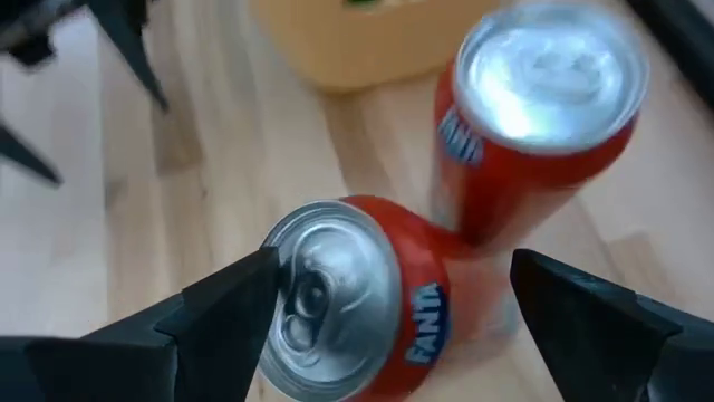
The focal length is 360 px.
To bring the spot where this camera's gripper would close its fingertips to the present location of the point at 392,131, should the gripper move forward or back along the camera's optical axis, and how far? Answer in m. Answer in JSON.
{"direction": "forward", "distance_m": 0.115}

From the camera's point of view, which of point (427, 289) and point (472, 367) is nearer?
point (427, 289)

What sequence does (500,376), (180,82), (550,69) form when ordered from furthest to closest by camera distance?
(180,82), (500,376), (550,69)

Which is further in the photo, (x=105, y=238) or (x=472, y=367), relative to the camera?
(x=105, y=238)

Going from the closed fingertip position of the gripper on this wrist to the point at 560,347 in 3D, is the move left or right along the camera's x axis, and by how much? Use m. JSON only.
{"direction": "right", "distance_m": 0.036}

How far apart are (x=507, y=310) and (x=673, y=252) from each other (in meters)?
0.093

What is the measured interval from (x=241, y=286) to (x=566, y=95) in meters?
0.087

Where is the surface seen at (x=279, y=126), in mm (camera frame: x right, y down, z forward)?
(-54, -50, 234)

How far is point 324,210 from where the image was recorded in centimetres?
10.3

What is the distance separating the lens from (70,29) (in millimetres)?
280

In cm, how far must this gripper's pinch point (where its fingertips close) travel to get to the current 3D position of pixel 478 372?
11.0

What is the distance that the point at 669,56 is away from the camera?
0.712ft

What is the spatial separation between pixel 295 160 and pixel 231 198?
0.150 feet

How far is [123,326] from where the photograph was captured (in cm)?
6.1

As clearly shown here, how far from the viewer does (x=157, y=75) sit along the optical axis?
25.7 cm

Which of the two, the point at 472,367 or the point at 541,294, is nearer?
the point at 541,294

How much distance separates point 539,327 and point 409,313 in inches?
1.34

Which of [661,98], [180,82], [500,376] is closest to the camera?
[500,376]

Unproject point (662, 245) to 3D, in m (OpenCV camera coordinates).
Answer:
(0.157, 0.022, 0.190)

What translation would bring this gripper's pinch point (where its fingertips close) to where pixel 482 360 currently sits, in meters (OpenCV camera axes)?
(0.050, 0.061, 0.075)

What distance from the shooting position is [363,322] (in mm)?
90

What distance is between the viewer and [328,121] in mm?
231

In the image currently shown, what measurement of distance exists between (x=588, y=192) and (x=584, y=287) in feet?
0.482

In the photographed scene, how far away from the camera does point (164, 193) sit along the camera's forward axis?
0.230 m

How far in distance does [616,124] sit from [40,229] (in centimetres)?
30.9

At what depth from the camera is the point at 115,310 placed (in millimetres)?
212

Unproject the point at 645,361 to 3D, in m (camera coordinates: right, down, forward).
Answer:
(0.049, 0.027, 0.062)
